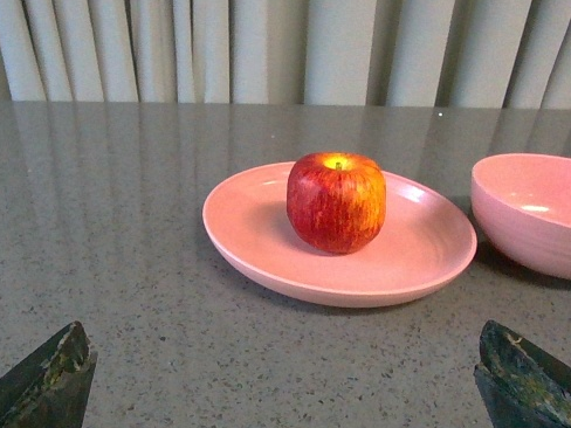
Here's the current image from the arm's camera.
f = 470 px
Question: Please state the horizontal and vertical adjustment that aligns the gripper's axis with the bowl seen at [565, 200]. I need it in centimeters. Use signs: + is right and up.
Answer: 27.2, -10.4

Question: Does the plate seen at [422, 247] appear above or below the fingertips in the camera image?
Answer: above

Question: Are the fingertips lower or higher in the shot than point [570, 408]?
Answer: higher

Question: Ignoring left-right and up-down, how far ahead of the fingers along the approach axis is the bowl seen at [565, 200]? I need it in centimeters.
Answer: 27.2

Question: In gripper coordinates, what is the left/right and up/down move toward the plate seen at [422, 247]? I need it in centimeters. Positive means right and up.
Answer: 13.5, -11.8

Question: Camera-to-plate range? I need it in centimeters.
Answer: 35.2

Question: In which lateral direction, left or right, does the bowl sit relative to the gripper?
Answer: right

